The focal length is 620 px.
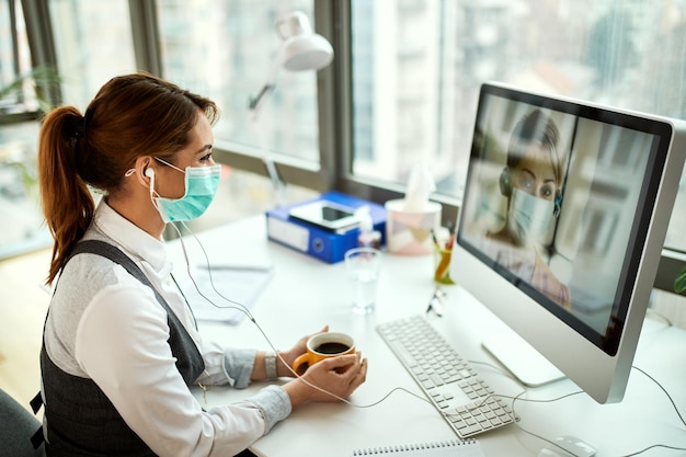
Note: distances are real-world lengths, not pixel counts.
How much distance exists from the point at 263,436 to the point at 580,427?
0.54 metres

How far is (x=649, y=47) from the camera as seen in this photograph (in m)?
1.47

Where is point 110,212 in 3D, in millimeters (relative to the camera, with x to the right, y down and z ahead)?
(-422, -30, 1115)

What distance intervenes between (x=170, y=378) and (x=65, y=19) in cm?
307

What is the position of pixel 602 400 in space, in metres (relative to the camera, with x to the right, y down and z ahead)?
(0.41, 0.27, 0.96)

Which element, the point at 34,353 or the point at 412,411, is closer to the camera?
the point at 412,411

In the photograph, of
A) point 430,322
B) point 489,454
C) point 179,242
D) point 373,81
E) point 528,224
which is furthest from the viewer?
point 373,81

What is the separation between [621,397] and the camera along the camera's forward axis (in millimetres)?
973

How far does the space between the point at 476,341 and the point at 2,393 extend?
94cm

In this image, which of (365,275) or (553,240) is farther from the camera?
(365,275)

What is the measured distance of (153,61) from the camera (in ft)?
9.42

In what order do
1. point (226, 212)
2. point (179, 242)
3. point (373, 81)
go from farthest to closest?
point (226, 212)
point (373, 81)
point (179, 242)

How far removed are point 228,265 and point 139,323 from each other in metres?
0.77

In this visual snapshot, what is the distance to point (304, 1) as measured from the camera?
2316 mm

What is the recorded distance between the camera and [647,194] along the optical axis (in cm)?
89

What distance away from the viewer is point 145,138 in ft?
3.58

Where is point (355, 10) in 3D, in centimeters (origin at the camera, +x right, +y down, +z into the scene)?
(4, -74, 208)

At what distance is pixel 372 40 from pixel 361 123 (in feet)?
0.96

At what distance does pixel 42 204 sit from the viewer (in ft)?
3.79

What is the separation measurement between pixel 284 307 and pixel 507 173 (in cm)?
62

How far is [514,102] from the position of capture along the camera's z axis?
122 cm

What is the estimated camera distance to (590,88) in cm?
163

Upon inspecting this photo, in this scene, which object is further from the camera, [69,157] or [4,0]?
[4,0]
